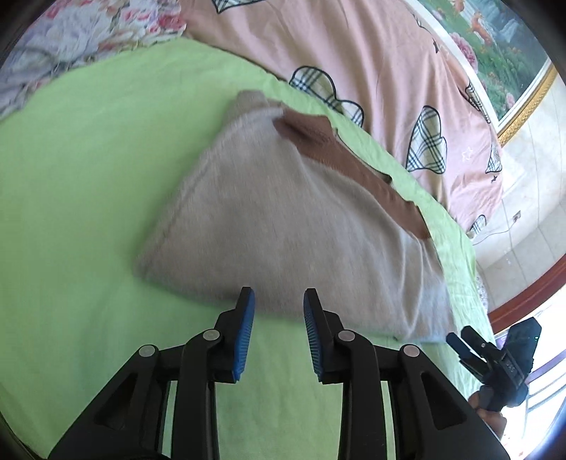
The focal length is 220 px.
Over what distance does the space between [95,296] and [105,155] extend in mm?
113

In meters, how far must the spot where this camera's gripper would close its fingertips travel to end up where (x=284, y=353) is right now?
0.043

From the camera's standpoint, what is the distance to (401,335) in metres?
0.193

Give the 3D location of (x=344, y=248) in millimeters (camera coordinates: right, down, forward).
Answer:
(59, 10, 191)

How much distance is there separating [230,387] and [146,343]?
0.173 ft

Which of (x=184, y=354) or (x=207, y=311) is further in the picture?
(x=207, y=311)

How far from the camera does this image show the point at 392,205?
0.346 meters

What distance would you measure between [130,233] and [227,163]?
0.301ft

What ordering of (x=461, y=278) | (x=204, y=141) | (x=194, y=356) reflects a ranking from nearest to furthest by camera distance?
1. (x=194, y=356)
2. (x=204, y=141)
3. (x=461, y=278)

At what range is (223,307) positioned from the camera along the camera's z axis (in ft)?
0.415

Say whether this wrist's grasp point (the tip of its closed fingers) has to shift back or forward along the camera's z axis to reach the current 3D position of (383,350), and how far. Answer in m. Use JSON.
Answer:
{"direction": "back", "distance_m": 0.058}

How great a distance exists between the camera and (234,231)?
14.5 cm

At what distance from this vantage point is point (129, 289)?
10.1 cm

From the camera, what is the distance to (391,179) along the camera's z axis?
384mm

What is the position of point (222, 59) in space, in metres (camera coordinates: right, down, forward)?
(-0.097, -0.304, 0.273)

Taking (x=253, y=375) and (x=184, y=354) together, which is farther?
(x=253, y=375)

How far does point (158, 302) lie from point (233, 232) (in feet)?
0.220

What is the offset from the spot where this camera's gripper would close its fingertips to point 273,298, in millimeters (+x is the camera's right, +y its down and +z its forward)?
(-3, 6, 14)

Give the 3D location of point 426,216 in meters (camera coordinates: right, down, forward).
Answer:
(0.400, -0.059, 0.494)

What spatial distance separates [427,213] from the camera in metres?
0.517

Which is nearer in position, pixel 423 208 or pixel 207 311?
pixel 207 311

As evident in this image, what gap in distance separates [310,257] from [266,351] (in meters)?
0.079

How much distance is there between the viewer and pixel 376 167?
1.391ft

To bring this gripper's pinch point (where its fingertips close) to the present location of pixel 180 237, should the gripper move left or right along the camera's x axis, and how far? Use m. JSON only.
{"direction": "left", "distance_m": 0.060}

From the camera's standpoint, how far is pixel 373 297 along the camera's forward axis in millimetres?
186

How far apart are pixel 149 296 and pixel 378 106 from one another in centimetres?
52.2

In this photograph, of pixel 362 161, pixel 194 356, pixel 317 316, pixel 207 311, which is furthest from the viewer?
pixel 362 161
